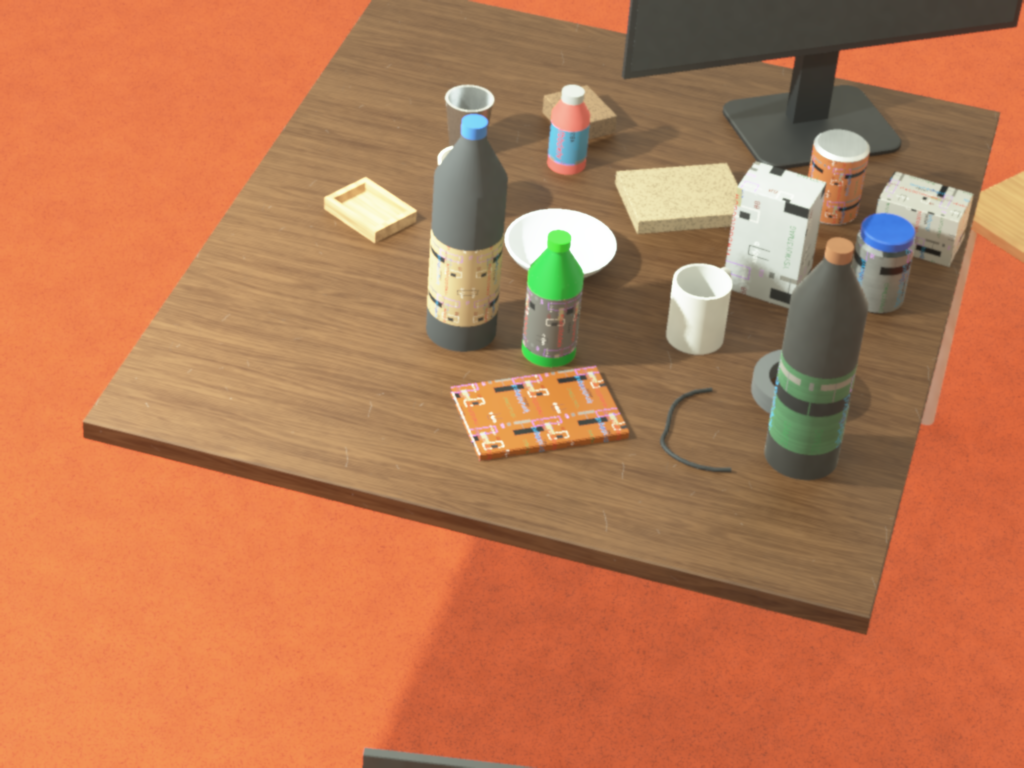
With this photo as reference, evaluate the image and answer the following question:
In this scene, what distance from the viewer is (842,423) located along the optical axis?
9.256ft

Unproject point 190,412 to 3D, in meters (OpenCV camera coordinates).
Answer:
(-0.382, 0.034, 2.877)

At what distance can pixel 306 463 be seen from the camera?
2820 millimetres

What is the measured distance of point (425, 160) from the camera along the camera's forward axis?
3315 mm

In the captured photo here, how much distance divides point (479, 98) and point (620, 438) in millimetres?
648

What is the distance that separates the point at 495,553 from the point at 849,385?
1.27 meters

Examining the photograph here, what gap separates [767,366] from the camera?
117.17 inches

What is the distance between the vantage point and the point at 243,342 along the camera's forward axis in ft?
9.79

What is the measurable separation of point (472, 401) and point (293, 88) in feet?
7.21

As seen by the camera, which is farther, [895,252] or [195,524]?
[195,524]

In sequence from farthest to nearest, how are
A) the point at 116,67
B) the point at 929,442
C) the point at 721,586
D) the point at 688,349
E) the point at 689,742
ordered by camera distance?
the point at 116,67
the point at 929,442
the point at 689,742
the point at 688,349
the point at 721,586

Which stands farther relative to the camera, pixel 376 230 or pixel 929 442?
pixel 929 442

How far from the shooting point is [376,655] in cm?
375.6

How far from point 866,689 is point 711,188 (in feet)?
3.07

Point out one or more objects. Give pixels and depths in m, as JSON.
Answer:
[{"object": "bottle", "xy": [817, 367], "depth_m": 2.746}]

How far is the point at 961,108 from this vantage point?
350.5 centimetres

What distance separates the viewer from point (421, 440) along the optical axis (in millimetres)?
2864

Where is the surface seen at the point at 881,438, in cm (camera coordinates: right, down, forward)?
(44.6, 6.6, 292.2)
